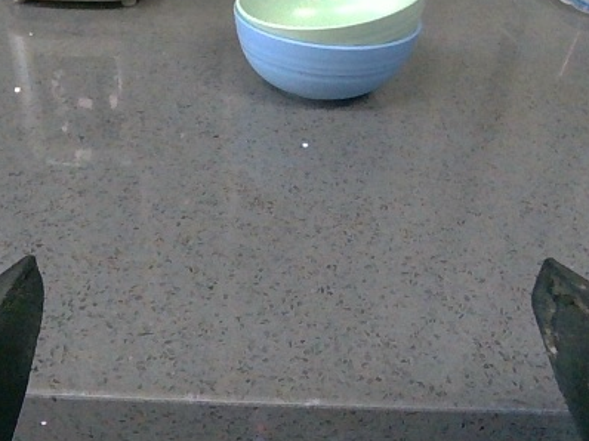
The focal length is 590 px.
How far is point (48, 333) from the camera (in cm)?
24.5
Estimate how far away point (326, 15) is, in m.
0.482
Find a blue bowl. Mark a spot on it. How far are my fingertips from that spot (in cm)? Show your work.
Where the fingertips would meet: at (279, 279), depth ≈ 10.2 cm
Blue bowl: at (314, 71), depth ≈ 39.1 cm
Forward = object depth − fingertip depth = 39.1 − 10.2 = 28.9 cm
Right of the fingertips ≈ 4.9 cm
Down from the fingertips ≈ -7.7 cm
Straight-line distance = √(forward² + right² + down²) = √(28.9² + 4.9² + (-7.7)²) = 30.3 cm
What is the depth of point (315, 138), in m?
0.386
